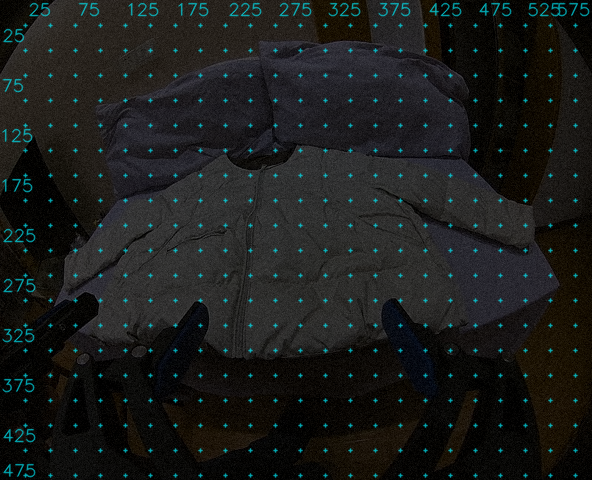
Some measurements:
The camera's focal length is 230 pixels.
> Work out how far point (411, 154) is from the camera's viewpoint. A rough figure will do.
55 cm.
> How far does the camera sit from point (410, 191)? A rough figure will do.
37 cm.
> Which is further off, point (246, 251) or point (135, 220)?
Point (135, 220).
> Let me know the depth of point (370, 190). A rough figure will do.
38 cm.
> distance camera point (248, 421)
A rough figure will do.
68 cm.
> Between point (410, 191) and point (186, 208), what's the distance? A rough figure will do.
46 cm.
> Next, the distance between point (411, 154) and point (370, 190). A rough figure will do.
30 cm.
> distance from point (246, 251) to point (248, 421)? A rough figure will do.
82 cm.
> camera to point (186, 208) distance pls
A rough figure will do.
47 cm.
